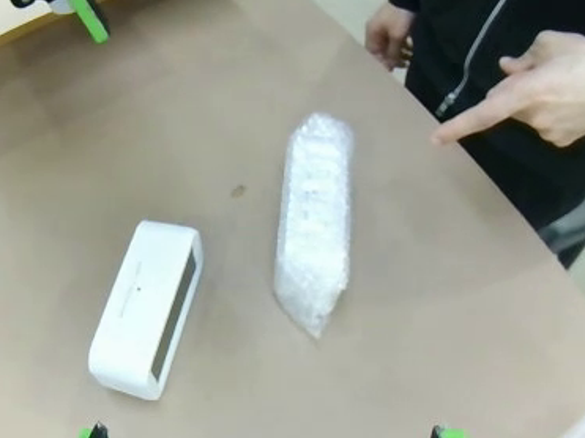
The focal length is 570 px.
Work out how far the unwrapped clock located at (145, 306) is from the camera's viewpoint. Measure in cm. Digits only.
40.8
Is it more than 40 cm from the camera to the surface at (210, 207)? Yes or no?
yes
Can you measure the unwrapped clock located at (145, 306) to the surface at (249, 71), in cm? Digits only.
33.7
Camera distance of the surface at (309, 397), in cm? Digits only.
45.6
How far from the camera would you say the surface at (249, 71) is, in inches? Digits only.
25.3
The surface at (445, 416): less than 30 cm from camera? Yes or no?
no
